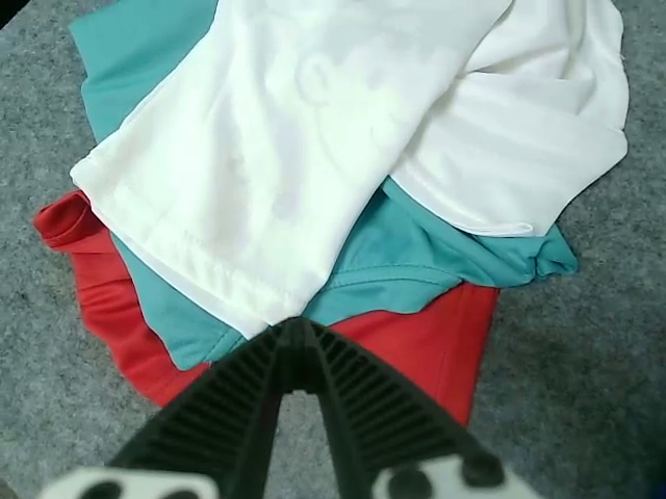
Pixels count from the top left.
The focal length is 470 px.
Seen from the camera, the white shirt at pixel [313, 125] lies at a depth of 24.3 cm.
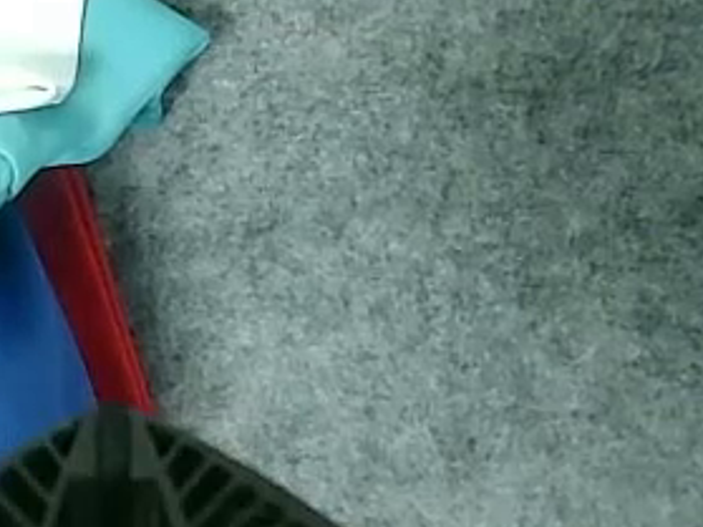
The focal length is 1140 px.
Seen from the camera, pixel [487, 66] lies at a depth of 25.7 cm.
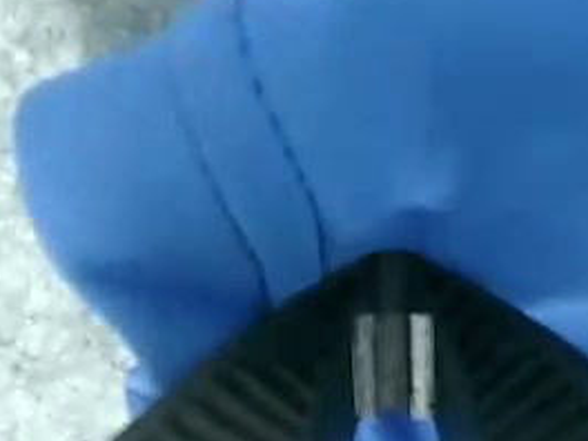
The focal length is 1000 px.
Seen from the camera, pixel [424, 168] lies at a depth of 10.8 cm.
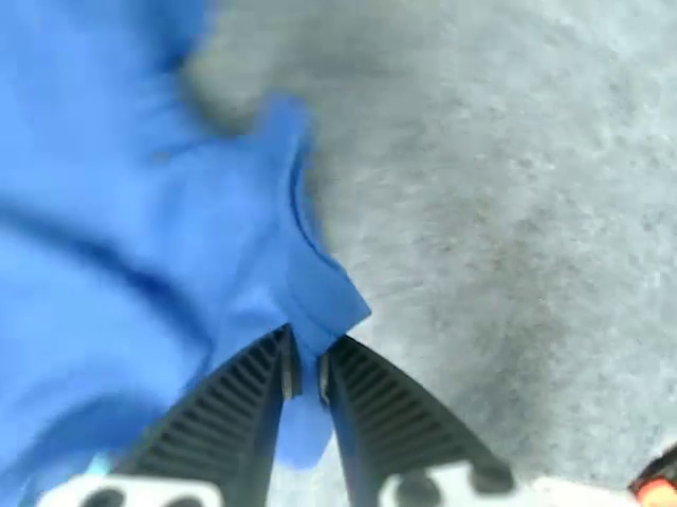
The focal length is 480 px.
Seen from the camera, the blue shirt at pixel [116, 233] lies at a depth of 20.6 cm.
